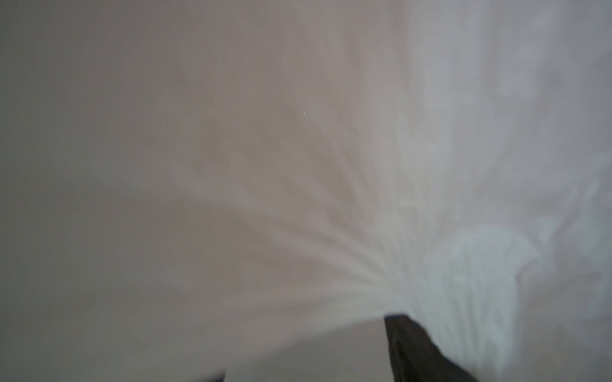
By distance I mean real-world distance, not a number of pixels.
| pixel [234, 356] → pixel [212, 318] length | 3.6 centimetres |
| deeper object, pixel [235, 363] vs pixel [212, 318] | pixel [212, 318] |
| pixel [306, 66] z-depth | 14.7 centimetres |
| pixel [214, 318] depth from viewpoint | 14.6 centimetres |
